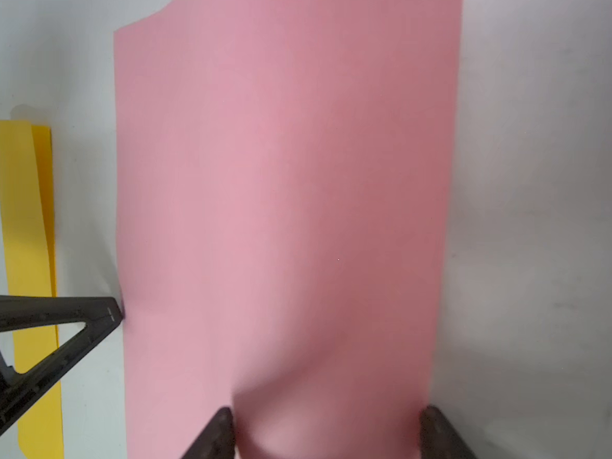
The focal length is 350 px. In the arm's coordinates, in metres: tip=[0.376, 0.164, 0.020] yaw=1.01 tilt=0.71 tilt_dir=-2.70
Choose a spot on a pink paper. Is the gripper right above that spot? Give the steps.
Pink paper: at (285, 55)
Where the gripper would land: (359, 394)
Gap right in the picture: about -0.013 m
Gap up in the picture: about 0.092 m
Picture right, in the arm's axes = (cos(yaw), sin(yaw)) = (cos(1.01), sin(1.01)) = (0.532, 0.847)
Picture up, in the arm's axes = (-sin(yaw), cos(yaw)) = (-0.847, 0.532)
Move = gap right * picture right + gap up * picture up = -0.013 * (0.532, 0.847) + 0.092 * (-0.847, 0.532) = (-0.085, 0.038) m
New position = tip + move = (0.376, 0.164) + (-0.085, 0.038) = (0.291, 0.202) m
Distance to move = sqrt((-0.085)^2 + 0.038^2) = 0.093 m
Lined up (within 0.02 m)? 0.093 >= 0.02, so no
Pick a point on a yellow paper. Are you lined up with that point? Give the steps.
Yellow paper: at (22, 140)
Where the gripper would land: (359, 394)
Gap right in the picture: about -0.287 m
Gap up in the picture: about 0.091 m
Picture right, in the arm's axes = (cos(yaw), sin(yaw)) = (cos(1.01), sin(1.01)) = (0.532, 0.847)
Picture up, in the arm's axes = (-sin(yaw), cos(yaw)) = (-0.847, 0.532)
Move = gap right * picture right + gap up * picture up = -0.287 * (0.532, 0.847) + 0.091 * (-0.847, 0.532) = (-0.230, -0.195) m
New position = tip + move = (0.376, 0.164) + (-0.230, -0.195) = (0.146, -0.031) m
Distance to move = sqrt((-0.230)^2 + (-0.195)^2) = 0.302 m
Lined up (within 0.02 m)? 0.302 >= 0.02, so no
